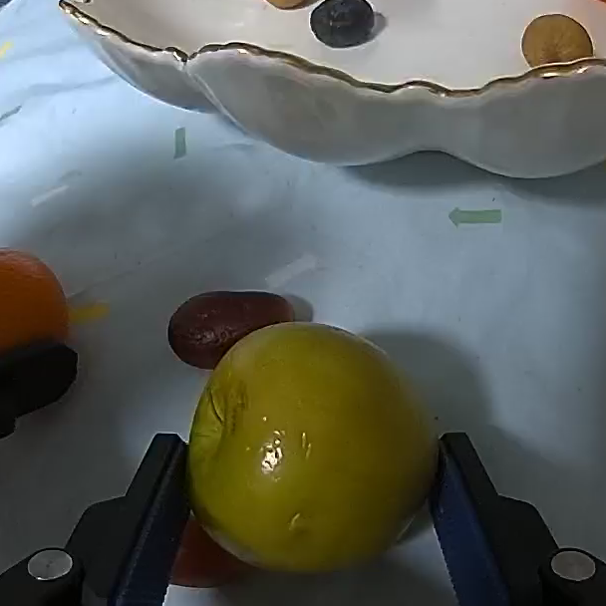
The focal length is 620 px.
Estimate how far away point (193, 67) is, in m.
0.118
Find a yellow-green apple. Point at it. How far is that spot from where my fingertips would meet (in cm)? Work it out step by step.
Where the fingertips would meet: at (315, 450), depth ≈ 12.9 cm
Yellow-green apple: at (309, 445), depth ≈ 9.4 cm
Ahead = object depth - fingertip depth = 9.4 - 12.9 = -3.5 cm
Right of the fingertips ≈ -0.1 cm
Down from the fingertips ≈ -1.1 cm
Distance = √(ahead² + right² + down²) = √((-3.5)² + (-0.1)² + (-1.1)²) = 3.7 cm
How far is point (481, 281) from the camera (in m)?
0.151
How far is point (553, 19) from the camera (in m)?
0.168
